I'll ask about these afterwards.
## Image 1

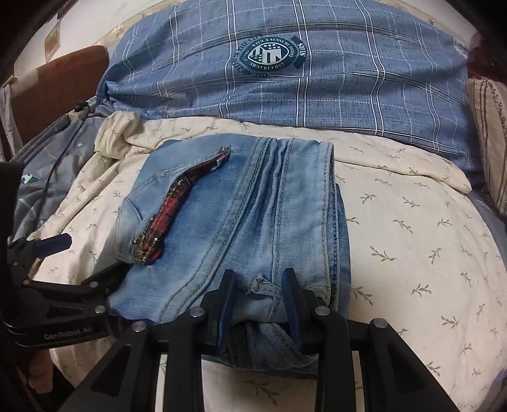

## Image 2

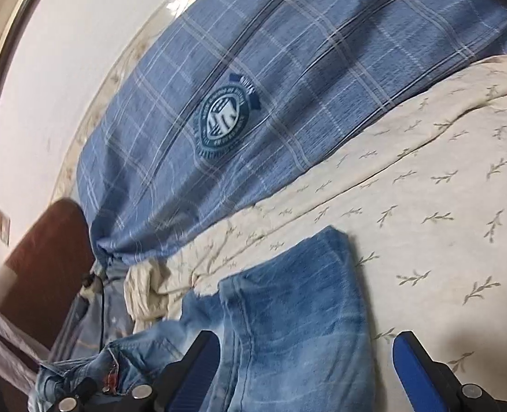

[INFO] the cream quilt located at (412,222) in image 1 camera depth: 17.2 cm
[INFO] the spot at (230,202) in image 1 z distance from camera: 13.7 cm
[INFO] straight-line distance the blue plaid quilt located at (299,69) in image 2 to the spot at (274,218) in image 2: 24.1 cm
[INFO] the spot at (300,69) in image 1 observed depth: 29.2 cm
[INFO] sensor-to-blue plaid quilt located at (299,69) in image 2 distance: 41.2 cm
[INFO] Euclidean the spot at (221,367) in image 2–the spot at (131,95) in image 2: 57.6 cm
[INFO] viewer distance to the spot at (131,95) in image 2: 56.9 cm
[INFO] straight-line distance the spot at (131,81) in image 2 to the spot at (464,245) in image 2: 67.7 cm
